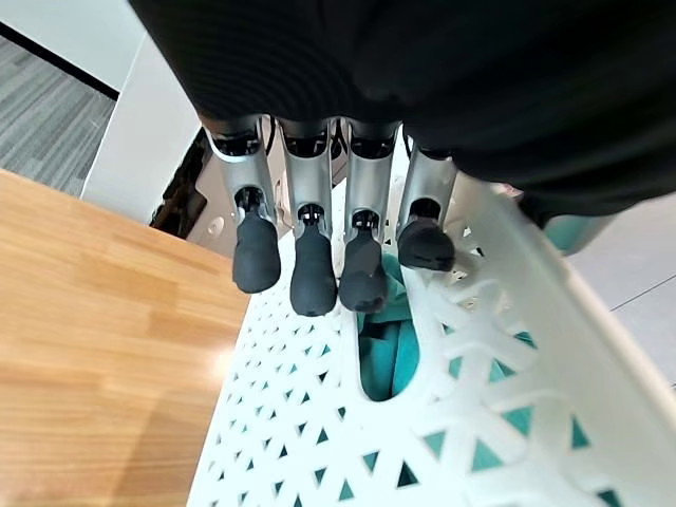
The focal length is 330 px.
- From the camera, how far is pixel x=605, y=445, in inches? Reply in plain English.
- Pixel x=605, y=445 lies at roughly 2.6 in from the camera.
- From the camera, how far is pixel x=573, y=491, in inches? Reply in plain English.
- Pixel x=573, y=491 lies at roughly 2.7 in from the camera.
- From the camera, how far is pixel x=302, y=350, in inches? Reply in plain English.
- Pixel x=302, y=350 lies at roughly 7.1 in from the camera.
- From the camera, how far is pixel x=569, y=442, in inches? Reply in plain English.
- Pixel x=569, y=442 lies at roughly 2.7 in from the camera.
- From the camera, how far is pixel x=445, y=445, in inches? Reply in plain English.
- Pixel x=445, y=445 lies at roughly 3.5 in from the camera.
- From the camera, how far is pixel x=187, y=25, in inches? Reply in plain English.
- Pixel x=187, y=25 lies at roughly 2.2 in from the camera.
